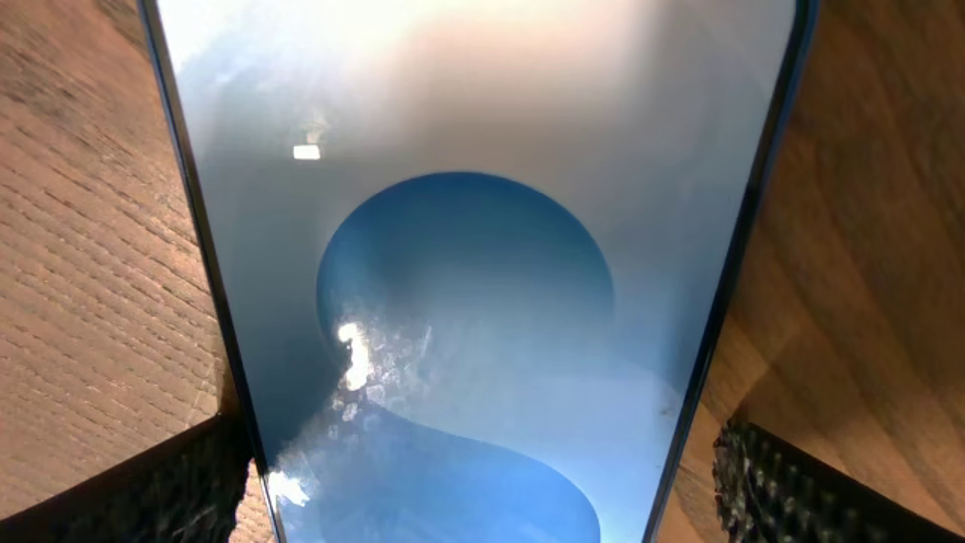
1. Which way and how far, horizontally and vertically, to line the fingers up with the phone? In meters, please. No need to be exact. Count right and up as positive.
+0.00, +0.06
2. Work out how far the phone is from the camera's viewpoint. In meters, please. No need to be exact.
0.07
